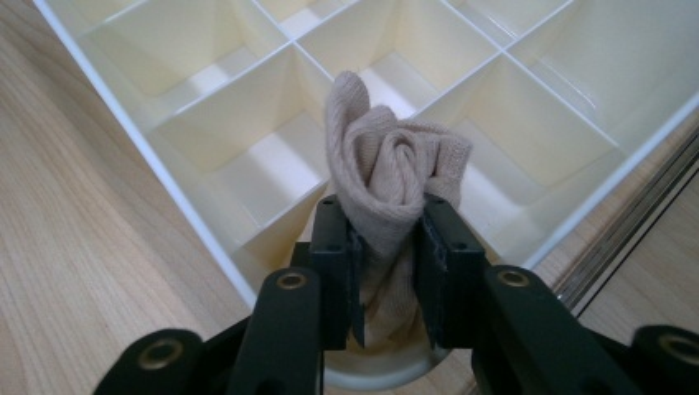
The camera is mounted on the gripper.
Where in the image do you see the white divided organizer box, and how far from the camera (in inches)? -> x=155, y=157, 4 in
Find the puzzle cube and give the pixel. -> can't see any puzzle cube
